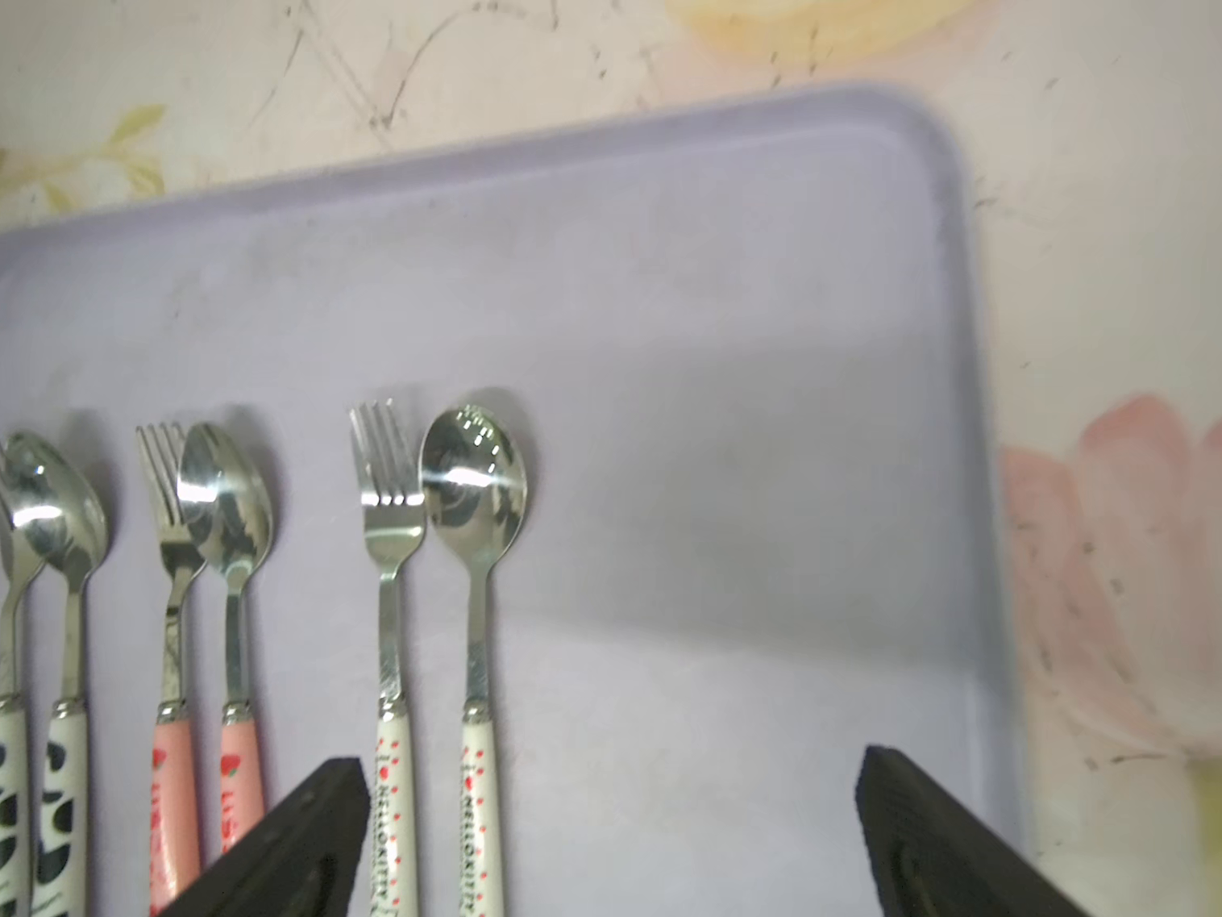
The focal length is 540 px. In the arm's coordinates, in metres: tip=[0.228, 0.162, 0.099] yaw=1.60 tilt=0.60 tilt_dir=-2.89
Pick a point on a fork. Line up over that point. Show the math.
Fork: pixel (384, 455)
Spot straight below the gripper: (647, 671)
Offset right in the picture ≈ -0.096 m
Offset up in the picture ≈ 0.069 m
Picture right, in the arm's axes = (cos(yaw), sin(yaw)) = (cos(1.60), sin(1.60)) = (-0.029, 1.000)
Picture up, in the arm's axes = (-sin(yaw), cos(yaw)) = (-1.000, -0.029)
Move = offset right * picture right + offset up * picture up = -0.096 * (-0.029, 1.000) + 0.069 * (-1.000, -0.029) = (-0.066, -0.098) m
Target = tip + move = (0.228, 0.162) + (-0.066, -0.098) = (0.162, 0.064) m
Length of the move = sqrt((-0.066)^2 + (-0.098)^2) = 0.118 m
Lined up already (within 0.02 m)? 0.118 >= 0.02, so no
